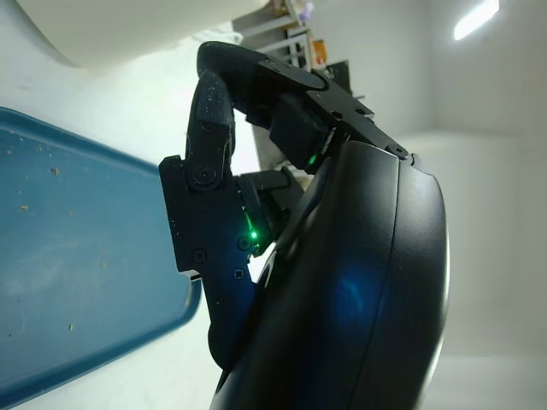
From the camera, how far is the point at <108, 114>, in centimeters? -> 23.3 cm
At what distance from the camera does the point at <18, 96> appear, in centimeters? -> 16.6 cm
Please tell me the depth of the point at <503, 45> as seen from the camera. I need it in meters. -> 2.521 m
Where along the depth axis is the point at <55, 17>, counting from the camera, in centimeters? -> 16.9 cm
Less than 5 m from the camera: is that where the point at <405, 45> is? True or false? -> True
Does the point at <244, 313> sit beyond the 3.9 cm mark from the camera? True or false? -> True
